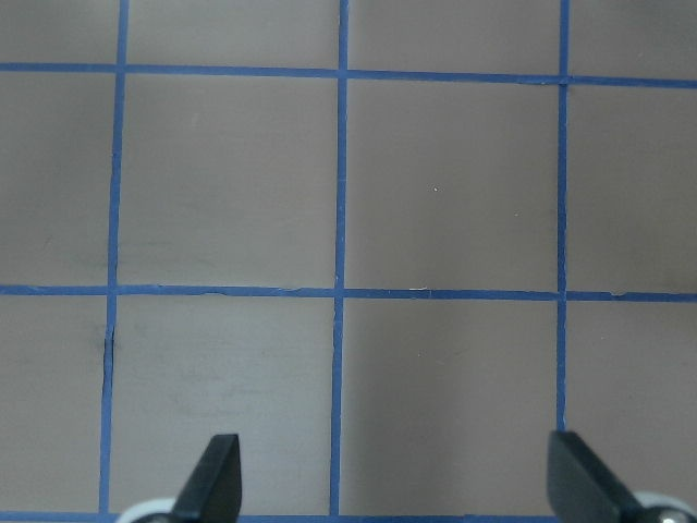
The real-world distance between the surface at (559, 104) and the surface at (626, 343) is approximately 27.0 cm.
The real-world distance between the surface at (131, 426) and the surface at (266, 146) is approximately 32.8 cm.
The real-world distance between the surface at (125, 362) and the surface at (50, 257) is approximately 13.7 cm.
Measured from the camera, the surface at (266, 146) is 54.3 cm away.
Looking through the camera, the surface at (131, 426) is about 52.6 cm away.
